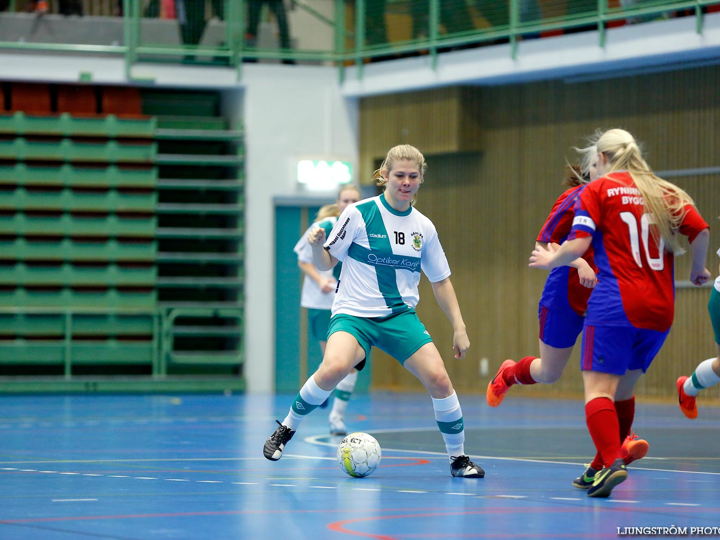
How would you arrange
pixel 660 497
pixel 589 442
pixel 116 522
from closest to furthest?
pixel 116 522
pixel 660 497
pixel 589 442

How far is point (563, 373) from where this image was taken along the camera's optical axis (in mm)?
33045

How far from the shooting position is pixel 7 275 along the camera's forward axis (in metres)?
33.7

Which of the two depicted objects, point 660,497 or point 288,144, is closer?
point 660,497

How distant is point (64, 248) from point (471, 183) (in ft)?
21.2

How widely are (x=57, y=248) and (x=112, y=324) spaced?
4.81ft

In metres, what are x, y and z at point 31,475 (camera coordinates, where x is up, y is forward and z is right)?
(-1.23, 13.11, -1.97)

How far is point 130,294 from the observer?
3455cm

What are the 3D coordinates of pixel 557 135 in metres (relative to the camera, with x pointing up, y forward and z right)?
(2.00, 32.48, 2.93)

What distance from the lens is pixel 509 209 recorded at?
3342cm

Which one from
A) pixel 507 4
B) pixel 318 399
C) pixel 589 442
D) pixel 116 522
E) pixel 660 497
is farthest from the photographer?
pixel 507 4

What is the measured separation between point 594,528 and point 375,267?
4589 mm

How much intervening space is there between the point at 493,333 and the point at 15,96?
330 inches

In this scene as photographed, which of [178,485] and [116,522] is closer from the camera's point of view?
[116,522]

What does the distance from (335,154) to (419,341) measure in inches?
898

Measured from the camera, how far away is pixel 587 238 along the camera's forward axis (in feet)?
36.2

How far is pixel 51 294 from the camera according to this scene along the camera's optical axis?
34060 mm

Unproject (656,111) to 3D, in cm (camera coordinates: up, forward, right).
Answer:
(218, 3004, 408)

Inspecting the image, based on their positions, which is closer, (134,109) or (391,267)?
(391,267)

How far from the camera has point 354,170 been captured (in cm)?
3584

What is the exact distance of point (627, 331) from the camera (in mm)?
10836

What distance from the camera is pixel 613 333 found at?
10844 mm

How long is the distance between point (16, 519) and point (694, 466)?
601 centimetres
